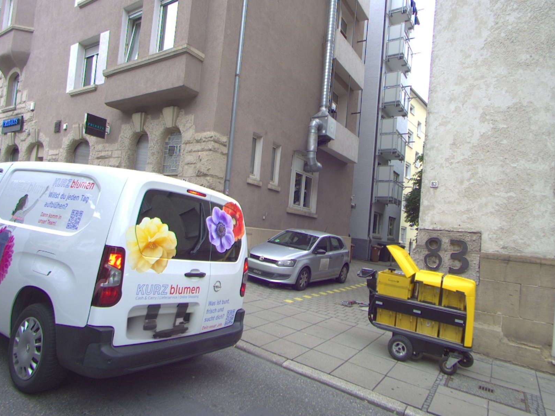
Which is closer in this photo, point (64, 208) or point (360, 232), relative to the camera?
point (64, 208)

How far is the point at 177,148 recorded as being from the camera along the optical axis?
971 centimetres

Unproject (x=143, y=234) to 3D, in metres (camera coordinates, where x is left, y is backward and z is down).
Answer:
(1.01, -2.62, 0.19)

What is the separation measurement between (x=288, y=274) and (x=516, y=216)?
4679 millimetres

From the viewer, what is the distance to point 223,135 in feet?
29.1

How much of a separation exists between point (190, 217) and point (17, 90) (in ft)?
53.1

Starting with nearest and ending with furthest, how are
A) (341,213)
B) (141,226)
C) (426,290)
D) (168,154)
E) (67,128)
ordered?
1. (141,226)
2. (426,290)
3. (168,154)
4. (67,128)
5. (341,213)

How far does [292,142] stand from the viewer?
38.0ft

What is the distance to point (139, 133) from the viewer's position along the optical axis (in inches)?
421

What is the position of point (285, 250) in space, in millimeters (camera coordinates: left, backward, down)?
(-212, -8439, 1009)

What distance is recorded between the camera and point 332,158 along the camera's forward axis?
1421 cm

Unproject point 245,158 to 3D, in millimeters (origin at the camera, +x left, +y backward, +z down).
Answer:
(877, -9590, -1326)

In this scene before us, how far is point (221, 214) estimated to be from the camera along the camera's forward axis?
134 inches

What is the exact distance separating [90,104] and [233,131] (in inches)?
252

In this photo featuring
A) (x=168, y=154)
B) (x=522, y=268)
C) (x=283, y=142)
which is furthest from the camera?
(x=283, y=142)

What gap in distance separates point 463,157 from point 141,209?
4.95m

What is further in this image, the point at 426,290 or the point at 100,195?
the point at 426,290

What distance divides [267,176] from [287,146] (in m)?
1.52

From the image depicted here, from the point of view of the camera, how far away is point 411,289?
446 centimetres

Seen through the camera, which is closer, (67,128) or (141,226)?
(141,226)

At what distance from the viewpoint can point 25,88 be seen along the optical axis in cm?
1545

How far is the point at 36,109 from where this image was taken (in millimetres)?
14629

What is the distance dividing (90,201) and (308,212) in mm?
10658
